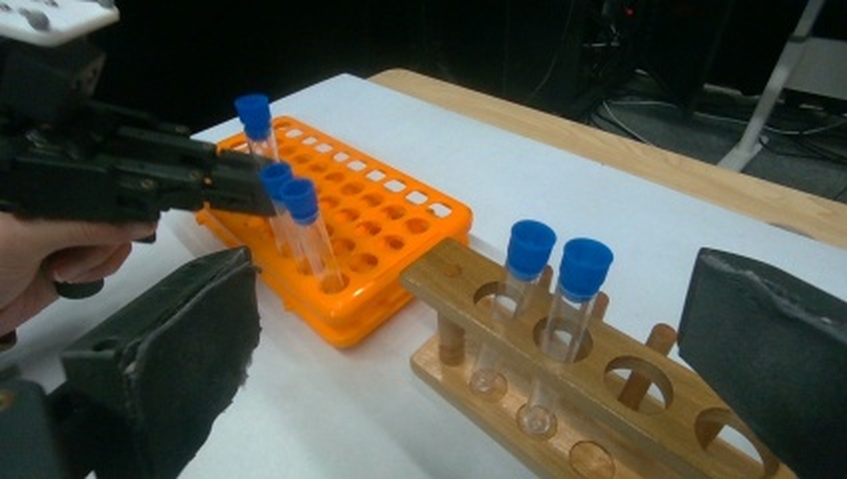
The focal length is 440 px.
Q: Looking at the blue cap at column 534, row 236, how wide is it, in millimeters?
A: 14 millimeters
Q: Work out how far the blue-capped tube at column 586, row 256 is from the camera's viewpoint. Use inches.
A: 5.8 inches
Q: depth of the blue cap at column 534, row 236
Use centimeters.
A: 15.7 centimeters
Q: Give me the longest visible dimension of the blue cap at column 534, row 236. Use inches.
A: 0.9 inches
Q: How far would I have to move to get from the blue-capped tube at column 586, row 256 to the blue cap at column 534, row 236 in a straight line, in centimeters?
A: 1.9 centimeters
